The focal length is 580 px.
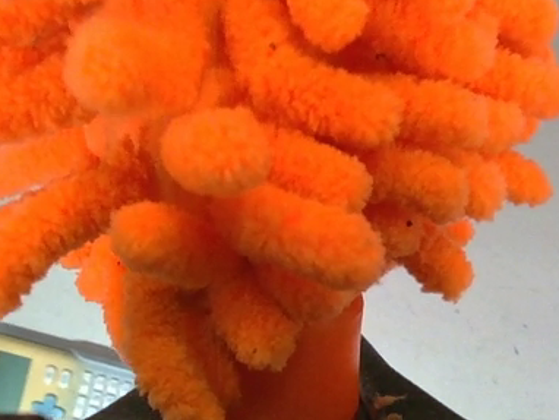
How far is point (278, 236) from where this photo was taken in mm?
73

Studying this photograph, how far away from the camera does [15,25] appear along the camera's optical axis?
0.071 metres

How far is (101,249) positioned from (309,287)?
1.33 inches

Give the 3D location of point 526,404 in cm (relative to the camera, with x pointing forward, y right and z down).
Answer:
(39.3, 17.4, 13.7)

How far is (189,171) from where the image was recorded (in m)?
0.072

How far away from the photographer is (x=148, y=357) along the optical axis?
8.0 cm

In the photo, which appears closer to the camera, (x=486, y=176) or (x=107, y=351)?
(x=486, y=176)

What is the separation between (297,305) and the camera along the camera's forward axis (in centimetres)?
7.7

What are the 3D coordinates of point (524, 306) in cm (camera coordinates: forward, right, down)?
(39.6, 17.2, 6.8)

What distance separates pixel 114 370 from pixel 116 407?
0.305m

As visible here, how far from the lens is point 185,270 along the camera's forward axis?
75 mm

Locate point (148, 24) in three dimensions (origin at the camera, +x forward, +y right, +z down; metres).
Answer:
(0.072, -0.016, -0.022)

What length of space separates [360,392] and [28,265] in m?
0.059

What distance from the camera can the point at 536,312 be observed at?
39.6cm

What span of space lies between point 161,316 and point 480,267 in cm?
35.3

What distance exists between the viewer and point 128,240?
0.072m

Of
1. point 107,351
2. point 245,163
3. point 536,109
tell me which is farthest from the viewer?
point 107,351

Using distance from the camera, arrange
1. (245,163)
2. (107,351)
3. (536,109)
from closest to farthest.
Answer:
(245,163)
(536,109)
(107,351)

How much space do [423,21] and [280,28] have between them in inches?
0.76

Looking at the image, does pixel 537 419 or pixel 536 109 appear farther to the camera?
pixel 537 419

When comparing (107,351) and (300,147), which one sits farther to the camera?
(107,351)

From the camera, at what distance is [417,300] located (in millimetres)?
395
